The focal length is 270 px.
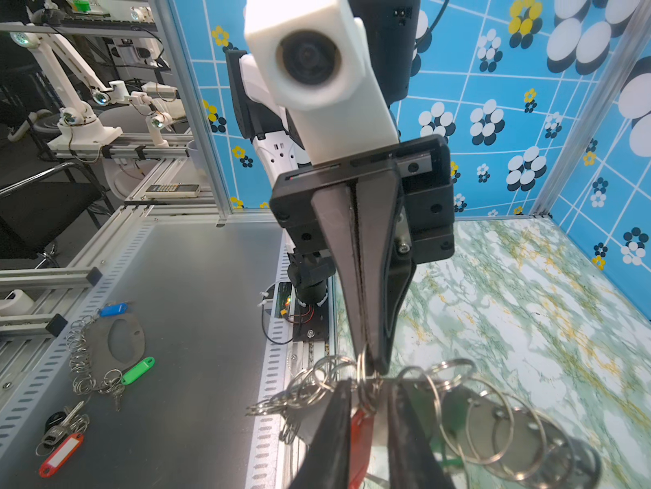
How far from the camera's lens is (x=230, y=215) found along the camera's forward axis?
839 millimetres

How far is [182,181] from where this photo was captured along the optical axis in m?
0.966

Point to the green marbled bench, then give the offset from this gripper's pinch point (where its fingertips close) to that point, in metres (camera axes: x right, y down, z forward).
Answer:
[548,317], offset (0.484, 0.106, 0.451)

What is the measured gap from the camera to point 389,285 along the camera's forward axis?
14.5 cm

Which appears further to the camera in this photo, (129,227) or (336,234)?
(129,227)

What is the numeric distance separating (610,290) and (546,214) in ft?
1.058

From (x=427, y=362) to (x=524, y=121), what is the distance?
0.666 metres

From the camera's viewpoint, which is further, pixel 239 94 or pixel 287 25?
pixel 239 94

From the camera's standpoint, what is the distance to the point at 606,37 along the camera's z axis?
54.9 cm

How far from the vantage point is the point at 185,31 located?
592 mm

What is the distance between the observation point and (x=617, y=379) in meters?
0.444

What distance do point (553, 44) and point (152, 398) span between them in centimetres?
106.5

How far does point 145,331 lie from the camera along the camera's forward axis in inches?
23.19

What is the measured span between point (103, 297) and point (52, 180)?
4.881 ft

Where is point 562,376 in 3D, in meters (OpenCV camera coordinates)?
(0.447, 0.235, 0.460)

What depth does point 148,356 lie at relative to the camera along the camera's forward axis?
0.553 meters

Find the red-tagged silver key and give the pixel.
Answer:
[360, 432]

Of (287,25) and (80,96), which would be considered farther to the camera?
(80,96)

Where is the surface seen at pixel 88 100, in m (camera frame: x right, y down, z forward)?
(-0.819, -0.479, 1.107)
